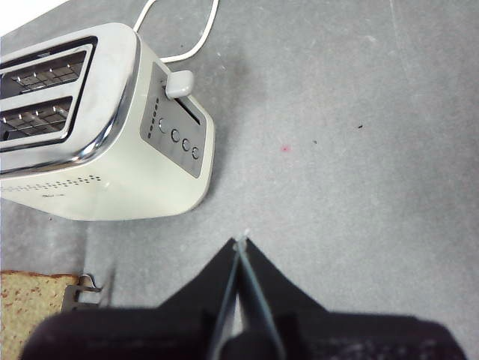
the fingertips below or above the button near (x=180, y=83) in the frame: below
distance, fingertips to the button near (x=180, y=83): 9 inches
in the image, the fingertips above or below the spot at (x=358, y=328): above
